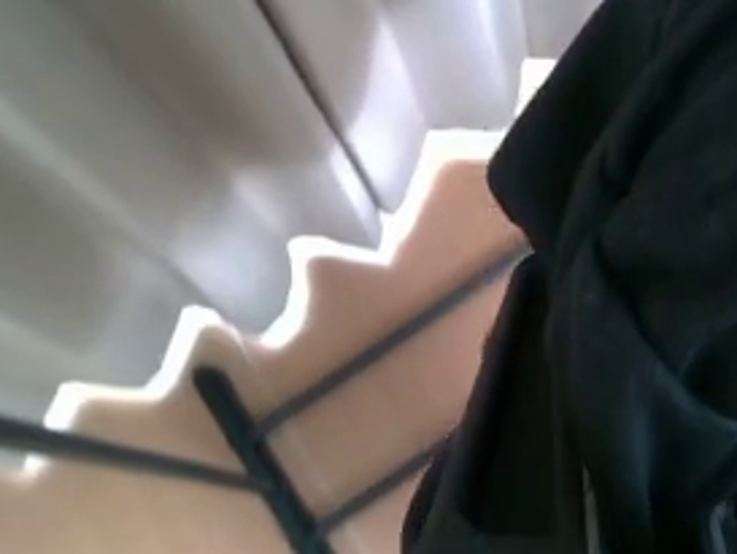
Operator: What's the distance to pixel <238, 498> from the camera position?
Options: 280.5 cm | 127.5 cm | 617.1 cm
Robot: 127.5 cm
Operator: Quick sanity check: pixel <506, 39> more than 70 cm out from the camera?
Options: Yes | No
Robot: Yes
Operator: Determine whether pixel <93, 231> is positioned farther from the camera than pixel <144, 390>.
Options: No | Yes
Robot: No
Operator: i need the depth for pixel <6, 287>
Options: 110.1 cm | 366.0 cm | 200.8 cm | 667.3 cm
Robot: 110.1 cm
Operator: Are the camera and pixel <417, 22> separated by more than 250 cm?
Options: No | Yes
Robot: No
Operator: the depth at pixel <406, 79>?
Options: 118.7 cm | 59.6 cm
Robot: 118.7 cm
